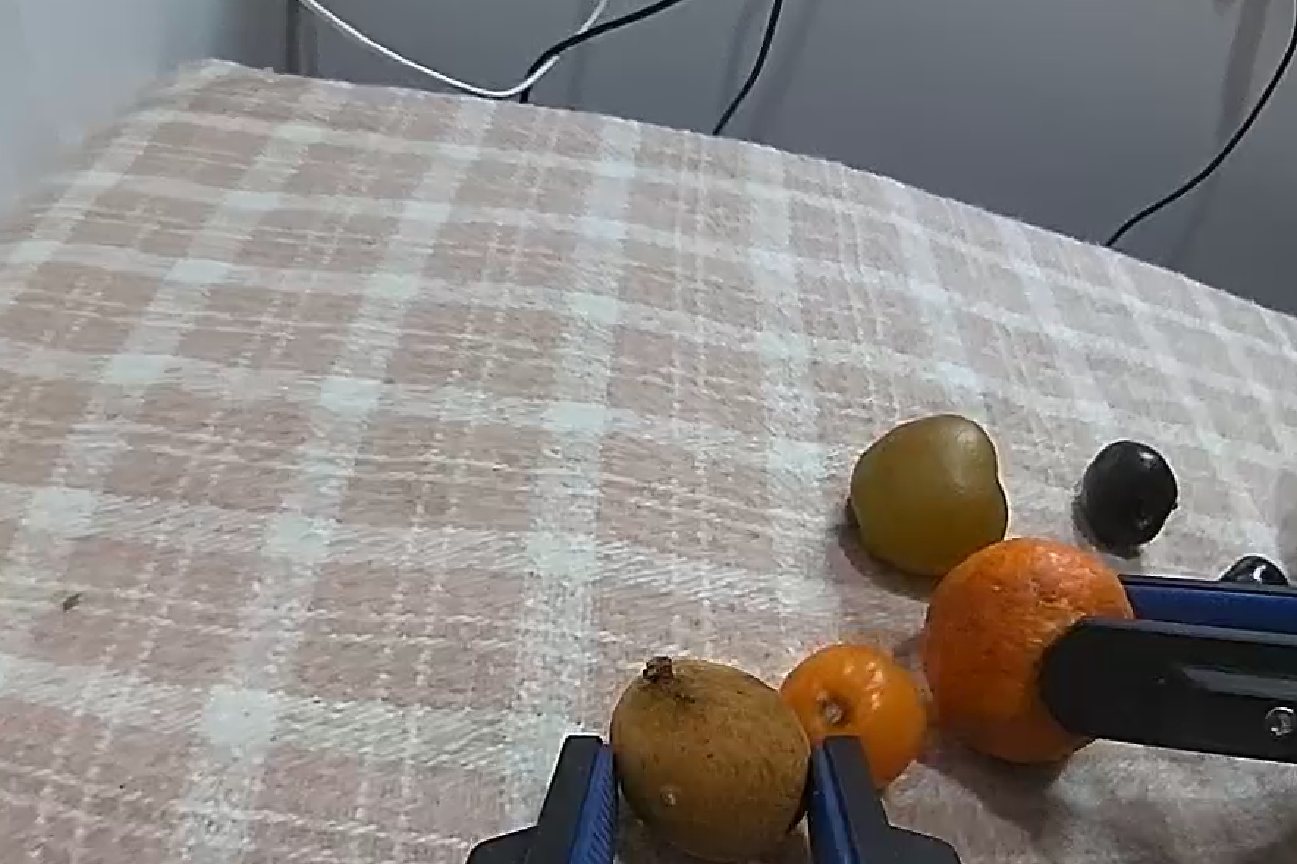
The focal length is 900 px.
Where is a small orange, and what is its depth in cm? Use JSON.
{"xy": [857, 707], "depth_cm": 13.2}
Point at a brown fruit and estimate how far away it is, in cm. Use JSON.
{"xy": [710, 759], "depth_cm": 11.5}
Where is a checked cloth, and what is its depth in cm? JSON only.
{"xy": [143, 468], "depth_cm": 14.8}
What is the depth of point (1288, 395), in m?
0.303
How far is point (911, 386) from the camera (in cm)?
22.6
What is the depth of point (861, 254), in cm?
26.1
